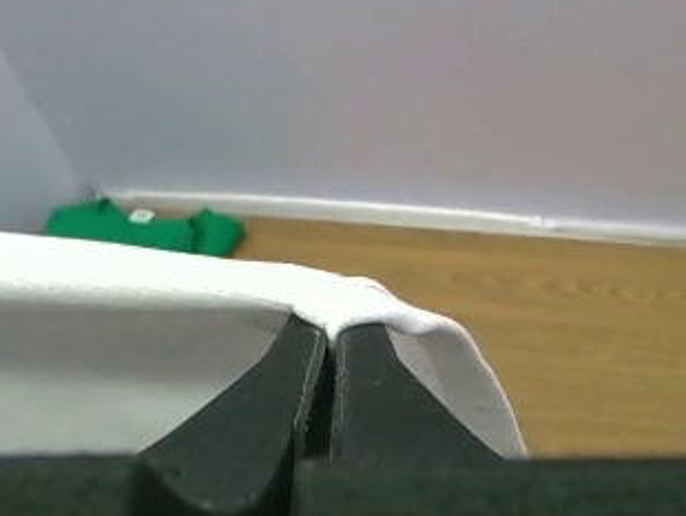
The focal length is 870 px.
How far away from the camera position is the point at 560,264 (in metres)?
0.832

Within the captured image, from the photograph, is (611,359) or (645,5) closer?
(645,5)

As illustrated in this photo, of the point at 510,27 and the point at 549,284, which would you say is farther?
the point at 549,284

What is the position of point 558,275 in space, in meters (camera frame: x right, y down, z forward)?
(0.206, 0.016, 0.824)

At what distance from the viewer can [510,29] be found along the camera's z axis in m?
0.741

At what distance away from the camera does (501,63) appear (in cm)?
77.1

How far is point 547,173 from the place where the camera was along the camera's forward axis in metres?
0.848

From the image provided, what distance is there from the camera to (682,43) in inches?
26.97

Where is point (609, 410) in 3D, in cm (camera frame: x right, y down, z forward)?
(21.7, 12.3, 70.9)

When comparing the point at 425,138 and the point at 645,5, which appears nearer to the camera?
the point at 645,5

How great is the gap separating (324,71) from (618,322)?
37.0 centimetres

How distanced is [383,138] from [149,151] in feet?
1.089

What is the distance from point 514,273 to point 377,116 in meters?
0.210

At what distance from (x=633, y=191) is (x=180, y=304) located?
73.4 centimetres

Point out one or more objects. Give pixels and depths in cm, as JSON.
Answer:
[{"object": "green tee", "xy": [142, 226], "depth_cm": 103.2}]

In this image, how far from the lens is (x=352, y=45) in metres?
0.822

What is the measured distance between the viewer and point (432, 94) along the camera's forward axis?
0.830 meters

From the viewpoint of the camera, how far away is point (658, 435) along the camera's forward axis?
68.2 centimetres
